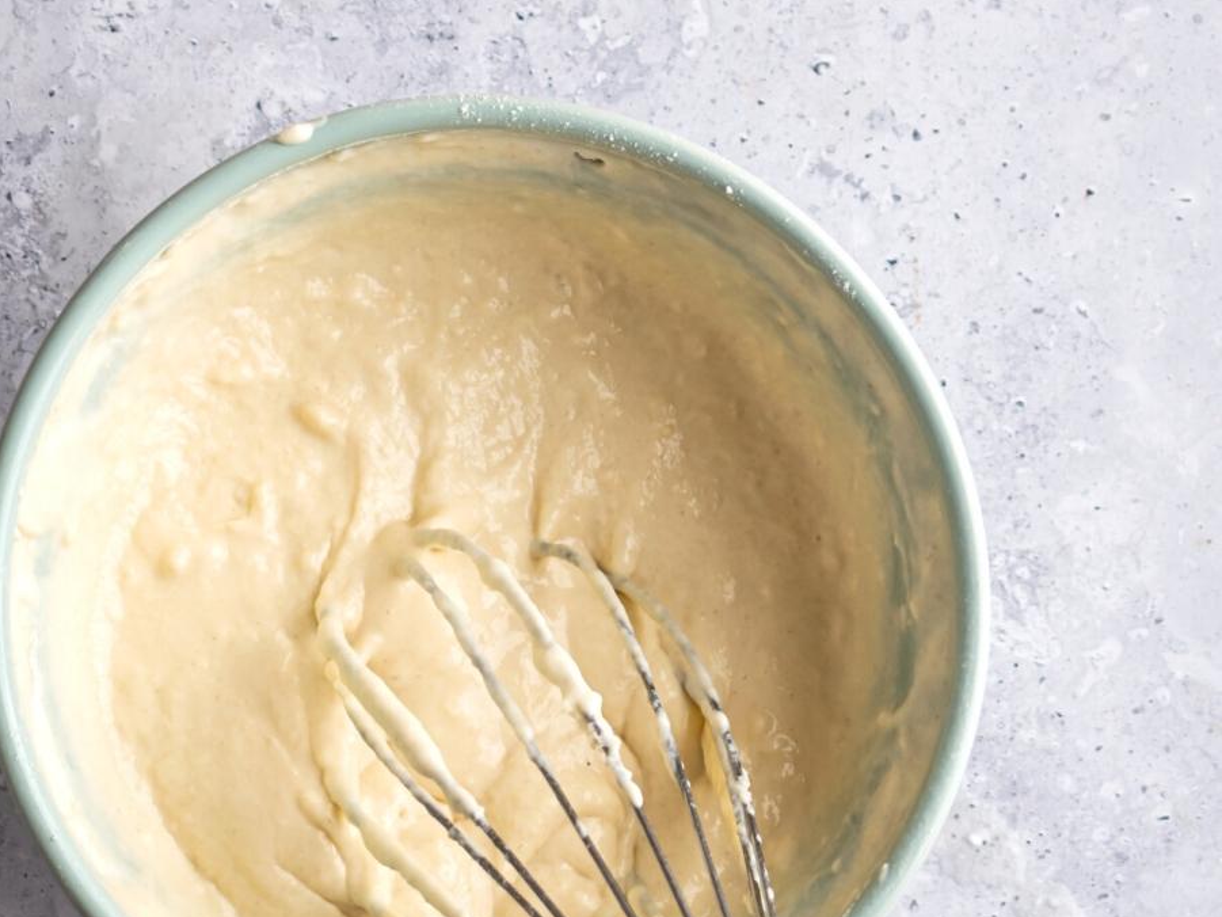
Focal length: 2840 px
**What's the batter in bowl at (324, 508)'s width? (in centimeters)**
19.8 cm.

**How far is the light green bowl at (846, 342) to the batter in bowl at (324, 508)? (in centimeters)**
12.2 cm.

